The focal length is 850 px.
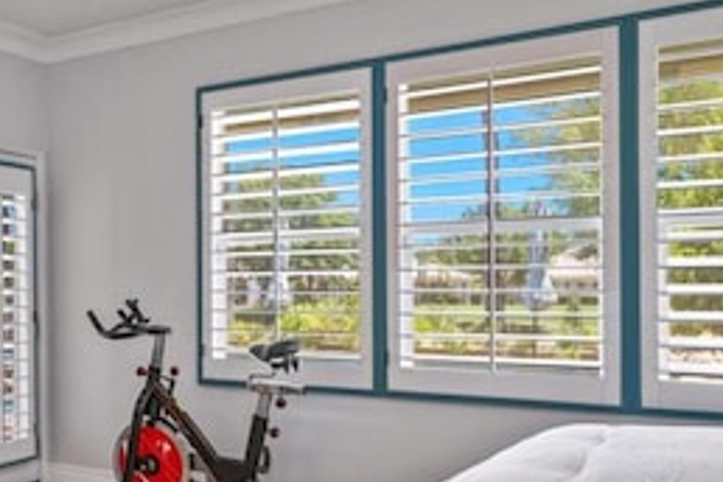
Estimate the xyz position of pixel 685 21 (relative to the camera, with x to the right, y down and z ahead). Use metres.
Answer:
(1.27, -0.89, 4.04)

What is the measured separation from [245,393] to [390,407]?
2.77 feet

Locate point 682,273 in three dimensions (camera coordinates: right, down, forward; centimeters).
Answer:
(127, 15, 396)

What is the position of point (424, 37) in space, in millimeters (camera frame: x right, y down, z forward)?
(268, -985, 4459)

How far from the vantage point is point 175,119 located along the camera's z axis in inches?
195

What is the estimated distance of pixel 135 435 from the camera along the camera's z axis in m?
4.29

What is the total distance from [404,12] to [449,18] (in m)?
0.23

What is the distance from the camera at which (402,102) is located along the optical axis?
4463 millimetres

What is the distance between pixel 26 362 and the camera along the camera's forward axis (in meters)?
4.96

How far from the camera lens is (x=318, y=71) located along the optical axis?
4.64 meters

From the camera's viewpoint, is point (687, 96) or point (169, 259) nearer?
point (687, 96)

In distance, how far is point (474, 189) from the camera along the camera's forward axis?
4.27 meters

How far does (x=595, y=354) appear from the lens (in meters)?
4.06

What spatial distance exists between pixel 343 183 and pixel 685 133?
1.50 metres

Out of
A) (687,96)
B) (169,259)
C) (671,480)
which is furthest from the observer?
(169,259)

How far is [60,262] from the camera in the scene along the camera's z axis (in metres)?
5.20

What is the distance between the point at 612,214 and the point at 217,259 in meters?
1.98

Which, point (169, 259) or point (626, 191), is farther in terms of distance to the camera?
point (169, 259)

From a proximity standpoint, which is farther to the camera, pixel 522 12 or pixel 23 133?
pixel 23 133

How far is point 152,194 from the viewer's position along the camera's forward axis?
4967 mm

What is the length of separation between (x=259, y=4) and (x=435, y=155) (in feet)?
4.31

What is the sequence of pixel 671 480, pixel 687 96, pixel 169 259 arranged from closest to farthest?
pixel 671 480 < pixel 687 96 < pixel 169 259

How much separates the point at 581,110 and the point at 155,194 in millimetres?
2296
